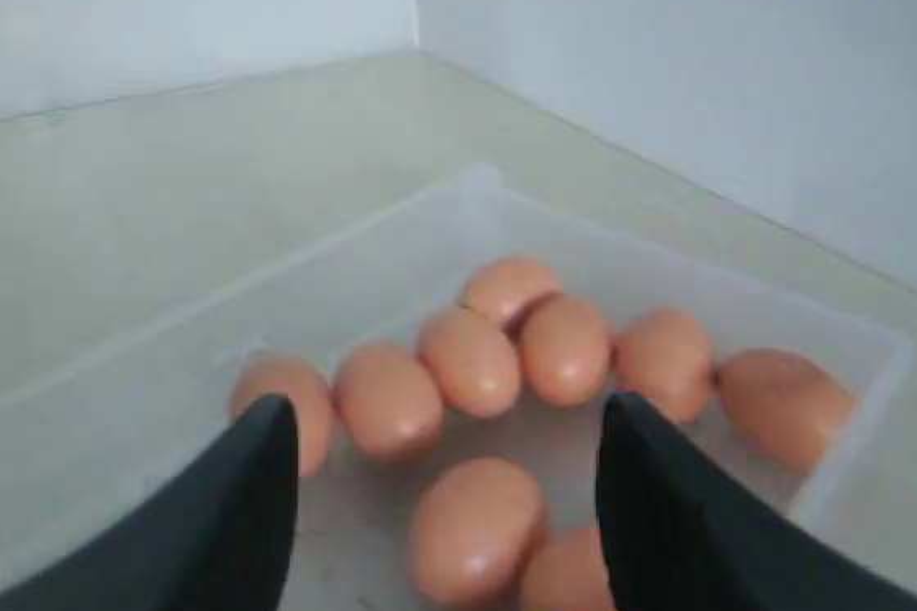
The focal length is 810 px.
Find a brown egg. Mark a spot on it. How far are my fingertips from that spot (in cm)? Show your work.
Where the fingertips would meet: pixel (452, 446), depth ≈ 12.0 cm
Brown egg: pixel (478, 525), depth ≈ 26.8 cm
Ahead = object depth - fingertip depth = 26.8 - 12.0 = 14.8 cm
Right of the fingertips ≈ 0.8 cm
Down from the fingertips ≈ 6.5 cm
Distance = √(ahead² + right² + down²) = √(14.8² + 0.8² + 6.5²) = 16.2 cm
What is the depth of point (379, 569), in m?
0.303
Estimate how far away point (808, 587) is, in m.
0.072
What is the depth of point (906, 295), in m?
0.464
